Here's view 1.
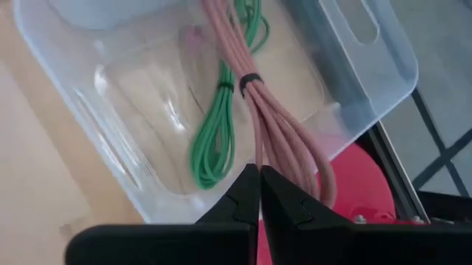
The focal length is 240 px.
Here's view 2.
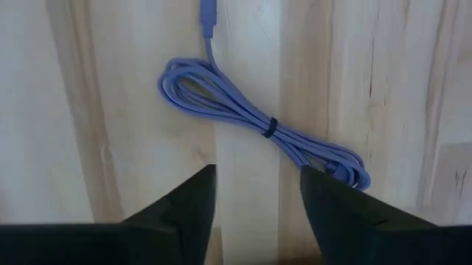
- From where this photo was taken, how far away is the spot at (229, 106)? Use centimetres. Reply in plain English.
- The camera is separated from the spot at (229, 106) by 14 cm.
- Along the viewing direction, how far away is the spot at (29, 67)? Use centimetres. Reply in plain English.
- In camera coordinates, the spot at (29, 67) has a depth of 13 cm.
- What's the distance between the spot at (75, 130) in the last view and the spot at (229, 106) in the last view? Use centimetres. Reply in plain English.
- The actual distance between the spot at (75, 130) in the last view and the spot at (229, 106) in the last view is close to 9 cm.
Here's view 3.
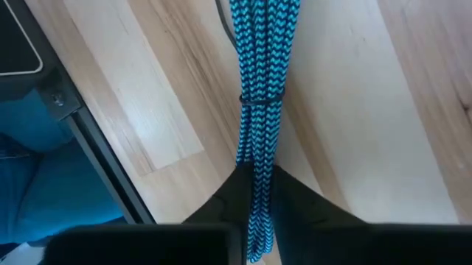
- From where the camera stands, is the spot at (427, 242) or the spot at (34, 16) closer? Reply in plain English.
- Measured from the camera, the closer of the spot at (427, 242) and the spot at (34, 16) is the spot at (427, 242).
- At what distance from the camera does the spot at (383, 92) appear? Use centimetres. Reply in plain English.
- In this image, the depth of the spot at (383, 92) is roughly 9 cm.
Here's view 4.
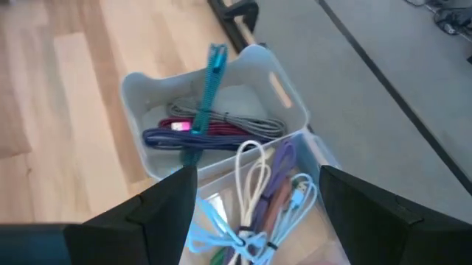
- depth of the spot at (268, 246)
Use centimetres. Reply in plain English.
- The spot at (268, 246) has a depth from the camera of 25 cm.
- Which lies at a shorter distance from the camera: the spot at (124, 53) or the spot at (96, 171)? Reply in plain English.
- In the depth comparison of the spot at (124, 53) and the spot at (96, 171), the closer one is the spot at (96, 171).
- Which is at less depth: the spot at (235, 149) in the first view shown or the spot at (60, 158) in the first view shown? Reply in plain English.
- Looking at the spot at (235, 149) in the first view shown and the spot at (60, 158) in the first view shown, what sits nearer the lens is the spot at (60, 158) in the first view shown.
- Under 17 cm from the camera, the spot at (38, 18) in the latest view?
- no
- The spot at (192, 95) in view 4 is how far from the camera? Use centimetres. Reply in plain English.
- From where the picture was taken, the spot at (192, 95) in view 4 is about 34 cm away.
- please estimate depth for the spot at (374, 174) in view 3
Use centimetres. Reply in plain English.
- From the lens, the spot at (374, 174) in view 3 is about 10 cm away.
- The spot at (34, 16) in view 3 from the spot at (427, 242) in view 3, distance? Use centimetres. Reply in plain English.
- The distance from the spot at (34, 16) in view 3 to the spot at (427, 242) in view 3 is 17 cm.
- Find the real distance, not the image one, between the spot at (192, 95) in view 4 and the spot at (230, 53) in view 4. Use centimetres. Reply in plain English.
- From the spot at (192, 95) in view 4 to the spot at (230, 53) in view 4 it is 12 cm.
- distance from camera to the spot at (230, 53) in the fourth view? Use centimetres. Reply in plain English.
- The camera is separated from the spot at (230, 53) in the fourth view by 41 cm.
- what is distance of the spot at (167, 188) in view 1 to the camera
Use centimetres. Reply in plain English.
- Measured from the camera, the spot at (167, 188) in view 1 is 17 cm away.
